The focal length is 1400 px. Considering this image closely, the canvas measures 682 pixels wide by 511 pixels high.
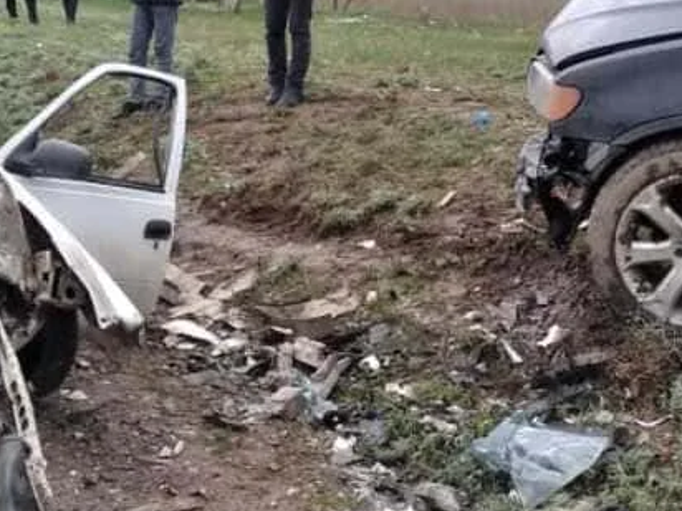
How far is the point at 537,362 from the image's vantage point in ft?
18.8

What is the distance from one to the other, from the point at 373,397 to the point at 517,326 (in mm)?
717

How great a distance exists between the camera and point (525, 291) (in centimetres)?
632

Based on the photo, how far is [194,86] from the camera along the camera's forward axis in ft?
36.7

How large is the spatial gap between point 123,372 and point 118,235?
2.34 feet

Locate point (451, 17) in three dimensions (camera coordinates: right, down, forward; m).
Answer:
(2.52, -5.45, 31.83)

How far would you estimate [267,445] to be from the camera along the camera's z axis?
554cm

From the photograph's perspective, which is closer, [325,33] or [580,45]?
[580,45]

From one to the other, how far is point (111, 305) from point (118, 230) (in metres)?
1.10

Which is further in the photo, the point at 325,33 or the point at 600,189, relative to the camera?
the point at 325,33

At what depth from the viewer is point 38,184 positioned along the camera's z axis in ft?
18.1

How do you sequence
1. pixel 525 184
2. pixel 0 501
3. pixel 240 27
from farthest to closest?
pixel 240 27
pixel 525 184
pixel 0 501

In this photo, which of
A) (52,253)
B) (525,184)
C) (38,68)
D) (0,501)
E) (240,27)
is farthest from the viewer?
(240,27)

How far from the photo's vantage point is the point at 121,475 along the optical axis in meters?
5.16

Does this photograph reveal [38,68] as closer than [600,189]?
No

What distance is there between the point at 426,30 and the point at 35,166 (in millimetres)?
17745

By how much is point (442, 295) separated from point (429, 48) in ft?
33.1

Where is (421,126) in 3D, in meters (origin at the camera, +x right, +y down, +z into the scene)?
(0.51, -0.82, 8.90)

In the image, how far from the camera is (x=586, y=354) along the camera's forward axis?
5587mm

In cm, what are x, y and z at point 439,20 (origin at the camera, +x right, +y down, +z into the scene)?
(213, -506, 3002)

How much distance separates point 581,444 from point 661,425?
31 cm

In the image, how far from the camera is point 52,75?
471 inches

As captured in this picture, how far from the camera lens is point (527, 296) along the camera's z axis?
20.6 ft
